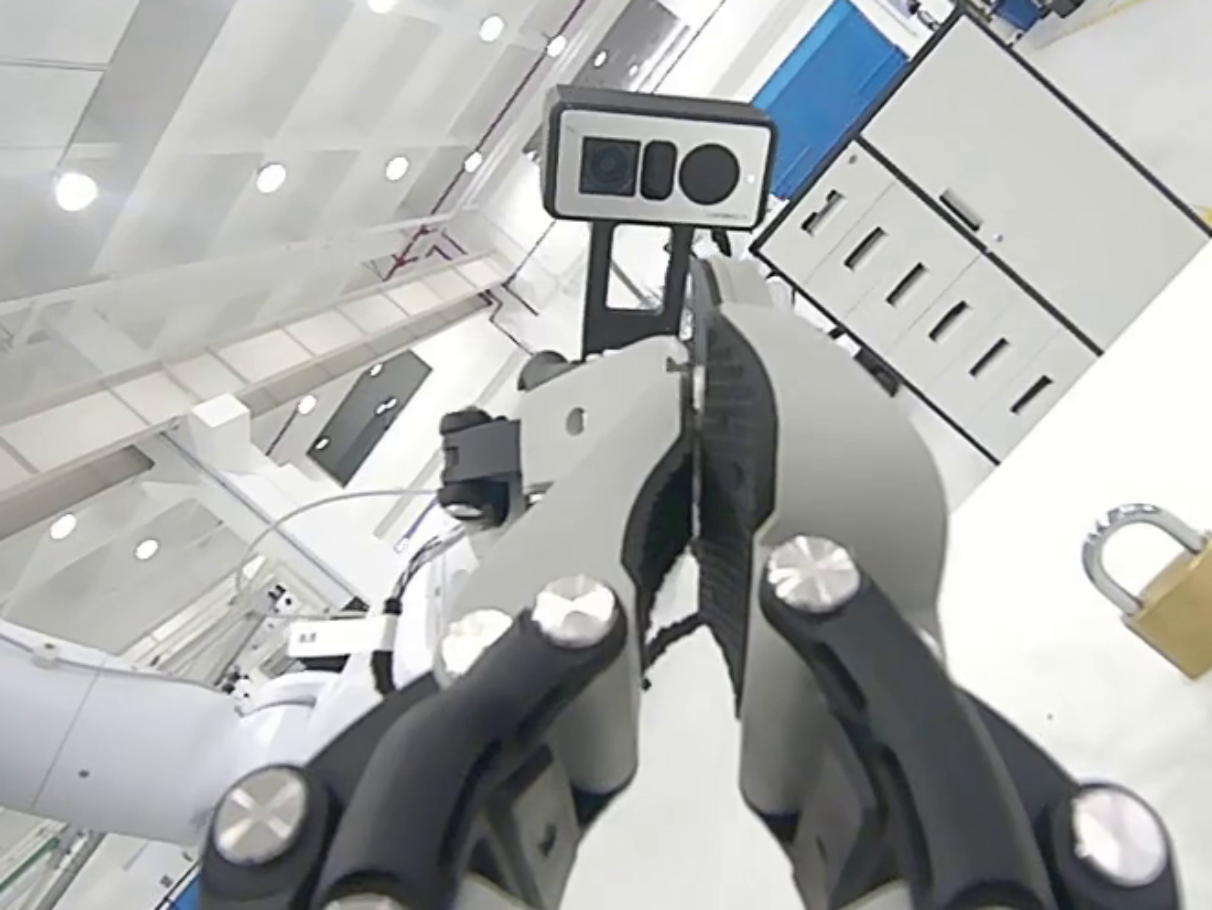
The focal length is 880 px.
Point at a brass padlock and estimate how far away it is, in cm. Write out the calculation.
Pixel: (1201, 606)
Endpoints: (1133, 629), (1211, 535)
Size in the image = √((1211 − 1133)² + (629 − 535)²) = 122 px
True size ≈ 4.1 cm
Depth = focal length × true size / size in the image = 880 × 4.1 / 122 = 29.6 cm
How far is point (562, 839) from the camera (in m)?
0.09
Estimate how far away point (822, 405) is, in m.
0.10
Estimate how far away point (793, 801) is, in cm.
9.1
